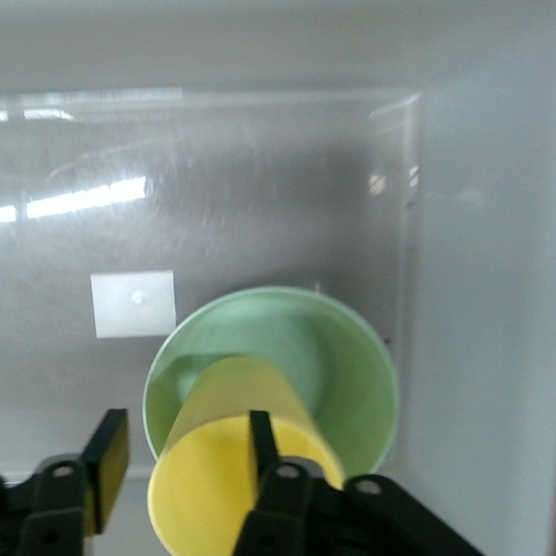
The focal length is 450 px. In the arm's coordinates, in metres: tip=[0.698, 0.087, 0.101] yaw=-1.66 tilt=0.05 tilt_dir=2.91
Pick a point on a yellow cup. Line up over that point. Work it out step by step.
Yellow cup: pixel (202, 489)
Where the gripper would land: (187, 446)
Offset right in the picture ≈ 0.005 m
Offset up in the picture ≈ -0.019 m
Picture right, in the arm's axes = (cos(yaw), sin(yaw)) = (cos(-1.66), sin(-1.66)) = (-0.089, -0.996)
Picture up, in the arm's axes = (-sin(yaw), cos(yaw)) = (0.996, -0.089)
Move = offset right × picture right + offset up × picture up = 0.005 × (-0.089, -0.996) + (-0.019) × (0.996, -0.089) = (-0.019, -0.003) m
Goal = tip + move = (0.698, 0.087) + (-0.019, -0.003) = (0.679, 0.084) m
Length of the move = √((-0.019)² + (-0.003)²) = 0.019 m
Lined up before moving (within 0.02 m)? 0.019 < 0.02, so yes
